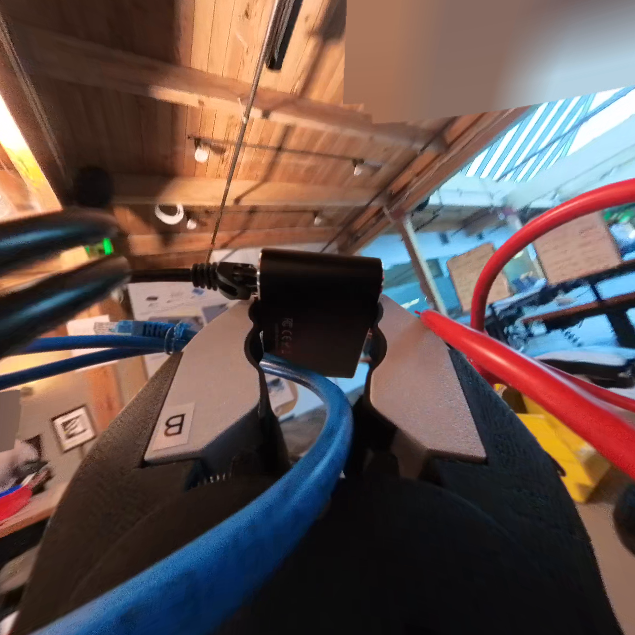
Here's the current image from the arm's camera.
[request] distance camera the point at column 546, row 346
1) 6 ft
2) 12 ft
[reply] 2)
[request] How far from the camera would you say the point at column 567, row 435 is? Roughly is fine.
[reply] 1 ft.
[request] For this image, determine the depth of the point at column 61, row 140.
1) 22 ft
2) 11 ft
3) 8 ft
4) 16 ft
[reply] 3)
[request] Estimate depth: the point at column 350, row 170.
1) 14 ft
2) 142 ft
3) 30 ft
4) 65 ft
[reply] 1)
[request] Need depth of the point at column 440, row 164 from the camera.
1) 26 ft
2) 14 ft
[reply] 2)
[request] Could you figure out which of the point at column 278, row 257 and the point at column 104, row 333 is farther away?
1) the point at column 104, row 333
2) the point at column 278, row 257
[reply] 1)
